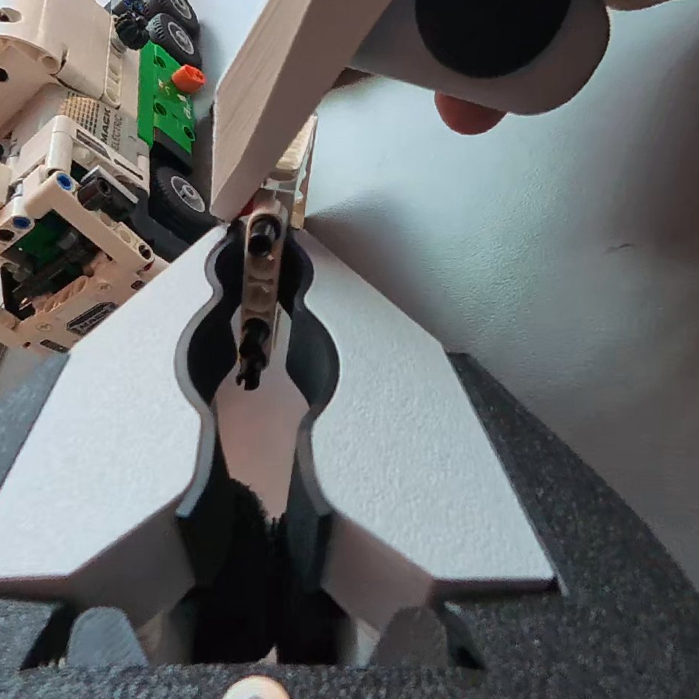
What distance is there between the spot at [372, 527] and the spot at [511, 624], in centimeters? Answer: 1.7
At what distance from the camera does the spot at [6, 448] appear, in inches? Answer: 2.9
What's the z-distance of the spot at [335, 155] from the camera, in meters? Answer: 0.208
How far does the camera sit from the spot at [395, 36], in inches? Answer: 4.0
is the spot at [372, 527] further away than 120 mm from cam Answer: No.
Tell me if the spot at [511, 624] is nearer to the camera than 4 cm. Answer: No.
